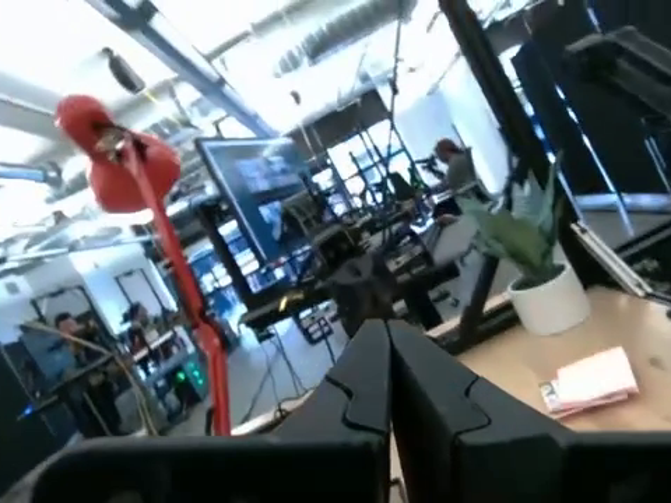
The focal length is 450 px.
By my estimate, pixel (x=132, y=136) is 0.51 metres from the camera.
Between pixel (x=448, y=275) and pixel (x=362, y=99), the one lying at greater depth is pixel (x=362, y=99).
Looking at pixel (x=273, y=186) and pixel (x=520, y=474), the camera sits closer to pixel (x=520, y=474).
Pixel (x=543, y=87) has a depth from the camera of 3.74 metres.
Pixel (x=304, y=59) is at a depth of 4.11 metres.
The segment joining pixel (x=520, y=474) and pixel (x=273, y=186) has a length of 1.56 metres.
